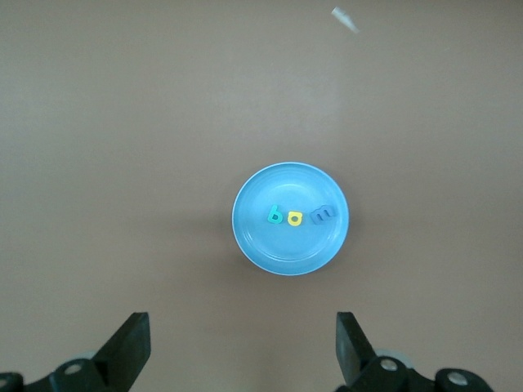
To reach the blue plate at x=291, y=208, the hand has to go right.
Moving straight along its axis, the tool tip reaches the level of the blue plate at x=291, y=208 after 390 mm.
